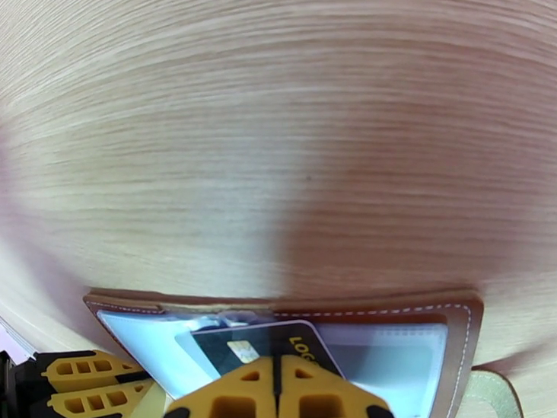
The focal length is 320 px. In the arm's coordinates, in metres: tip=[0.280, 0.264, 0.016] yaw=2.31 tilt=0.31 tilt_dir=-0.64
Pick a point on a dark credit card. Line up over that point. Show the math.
Dark credit card: pixel (263, 342)
Spot straight below the gripper: (289, 345)
Gap right in the picture ≈ -0.007 m
Gap up in the picture ≈ 0.005 m
Picture right, in the arm's axes = (cos(yaw), sin(yaw)) = (cos(2.31), sin(2.31)) = (-0.674, 0.739)
Picture up, in the arm's axes = (-sin(yaw), cos(yaw)) = (-0.739, -0.674)
Move = gap right × picture right + gap up × picture up = -0.007 × (-0.674, 0.739) + 0.005 × (-0.739, -0.674) = (0.001, -0.009) m
Target = tip + move = (0.280, 0.264) + (0.001, -0.009) = (0.281, 0.255) m
Distance to move = √(0.001² + (-0.009)²) = 0.009 m
Lined up to begin with (within 0.02 m)? 0.009 < 0.02, so yes
